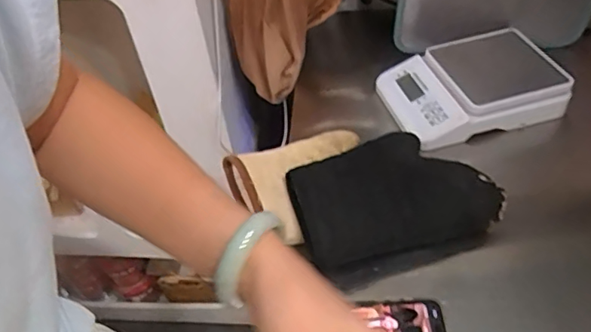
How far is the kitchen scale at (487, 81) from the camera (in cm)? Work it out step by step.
Opposite edges: (387, 109), (560, 66)
True size ≈ 24.4 cm
Size in pixels = √((560 − 387)² + (109 − 66)²) = 178 px
Focal length ≈ 520 px
Depth = focal length × true size ÷ size in pixels = 520 × 24.4 ÷ 178 = 71.3 cm
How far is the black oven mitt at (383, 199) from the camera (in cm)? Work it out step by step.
Opposite edges: (309, 254), (504, 189)
True size ≈ 22.8 cm
Size in pixels = √((504 − 309)² + (254 − 189)²) = 206 px
Depth = focal length × true size ÷ size in pixels = 520 × 22.8 ÷ 206 = 57.6 cm
